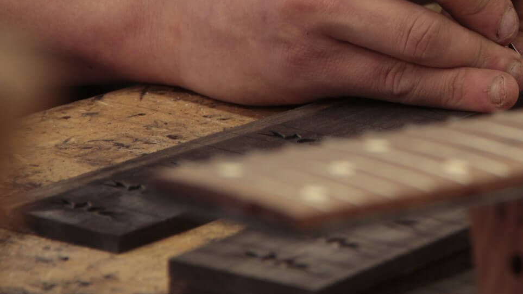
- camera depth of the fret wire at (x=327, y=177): 564 millimeters.
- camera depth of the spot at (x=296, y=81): 873 millimeters.
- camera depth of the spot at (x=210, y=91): 901 millimeters.
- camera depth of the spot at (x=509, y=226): 609 millimeters.
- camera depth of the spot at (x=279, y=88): 879 millimeters.
